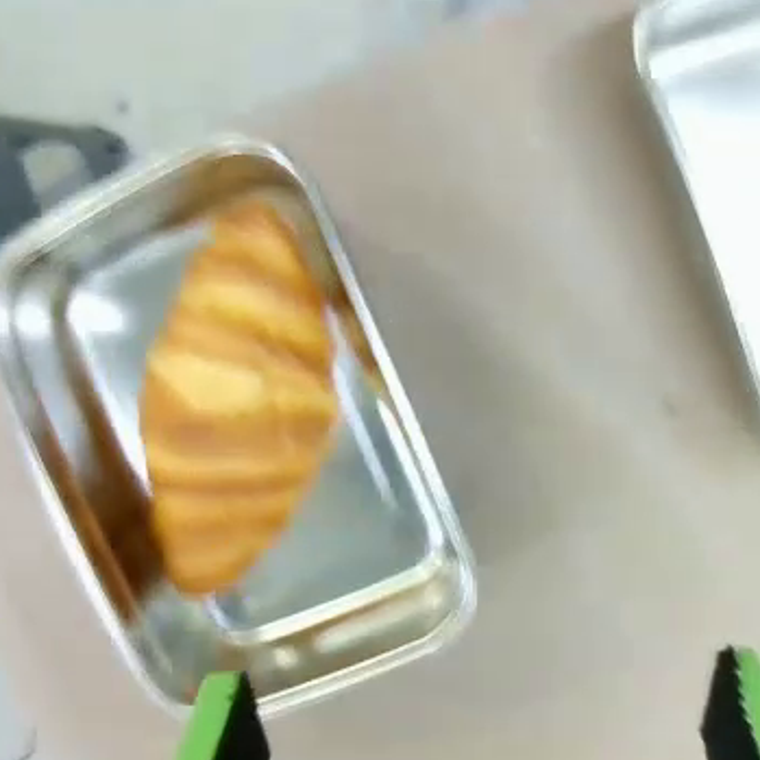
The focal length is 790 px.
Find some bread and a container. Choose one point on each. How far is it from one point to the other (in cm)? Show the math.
Bread: pixel (234, 397), depth ~ 25.5 cm
Container: pixel (430, 510), depth ~ 30.8 cm
Gap across the image ~ 7.6 cm
Depth gap = 30.8 - 25.5 = 5.3 cm
Straight-line distance = sqrt(gap across the image**2 + depth gap**2) = sqrt(7.6**2 + 5.3**2) = 9.3 cm
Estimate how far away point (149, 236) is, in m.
0.277
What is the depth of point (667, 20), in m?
0.228
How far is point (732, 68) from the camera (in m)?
0.266
